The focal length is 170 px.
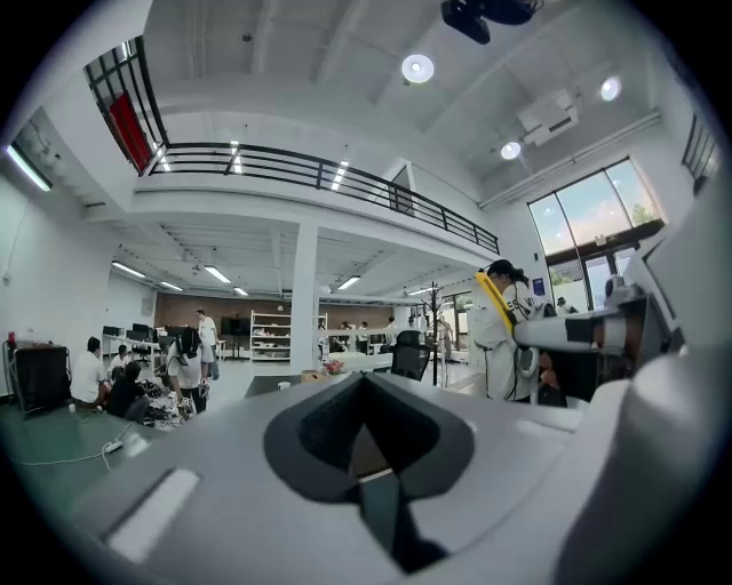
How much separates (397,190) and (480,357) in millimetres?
4772

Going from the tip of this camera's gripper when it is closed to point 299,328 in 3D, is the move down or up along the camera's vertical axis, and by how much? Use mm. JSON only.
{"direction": "down", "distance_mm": 301}

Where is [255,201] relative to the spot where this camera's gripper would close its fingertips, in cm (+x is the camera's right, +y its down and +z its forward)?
(-115.1, -102.4, 144.8)

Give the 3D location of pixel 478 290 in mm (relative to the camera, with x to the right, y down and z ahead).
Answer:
(3597, -30, 4744)

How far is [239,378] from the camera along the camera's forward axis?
3.264m

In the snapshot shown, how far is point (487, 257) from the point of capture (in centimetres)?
333.3

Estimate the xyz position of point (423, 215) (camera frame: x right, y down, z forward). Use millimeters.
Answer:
(1182, -1473, 3053)

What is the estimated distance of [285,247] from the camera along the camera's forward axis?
9.305ft

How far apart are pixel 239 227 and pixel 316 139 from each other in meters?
3.532

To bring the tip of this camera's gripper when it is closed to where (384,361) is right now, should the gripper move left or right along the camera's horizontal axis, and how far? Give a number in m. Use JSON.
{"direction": "right", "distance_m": 0.286}

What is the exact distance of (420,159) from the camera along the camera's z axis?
3.420m

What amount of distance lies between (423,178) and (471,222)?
1.612 meters

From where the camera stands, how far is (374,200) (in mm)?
2736

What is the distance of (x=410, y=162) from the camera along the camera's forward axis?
3.444 meters

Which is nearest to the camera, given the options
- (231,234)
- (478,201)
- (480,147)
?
(231,234)

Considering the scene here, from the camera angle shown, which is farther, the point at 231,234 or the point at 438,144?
the point at 438,144

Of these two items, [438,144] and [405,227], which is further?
[438,144]

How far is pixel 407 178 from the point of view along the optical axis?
11.218 feet

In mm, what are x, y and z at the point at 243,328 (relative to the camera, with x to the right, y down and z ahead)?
(-4087, 1267, 5180)

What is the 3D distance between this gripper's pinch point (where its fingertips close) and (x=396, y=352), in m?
1.820

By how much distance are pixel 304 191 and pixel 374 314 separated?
460.2cm

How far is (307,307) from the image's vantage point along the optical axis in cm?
164.8

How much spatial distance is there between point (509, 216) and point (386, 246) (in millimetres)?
4659

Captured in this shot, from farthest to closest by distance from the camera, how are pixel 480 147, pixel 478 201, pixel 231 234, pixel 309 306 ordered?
pixel 478 201 > pixel 480 147 > pixel 231 234 > pixel 309 306

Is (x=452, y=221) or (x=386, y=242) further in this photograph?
(x=452, y=221)

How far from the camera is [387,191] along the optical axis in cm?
263.1

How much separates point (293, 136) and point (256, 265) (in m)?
3.502
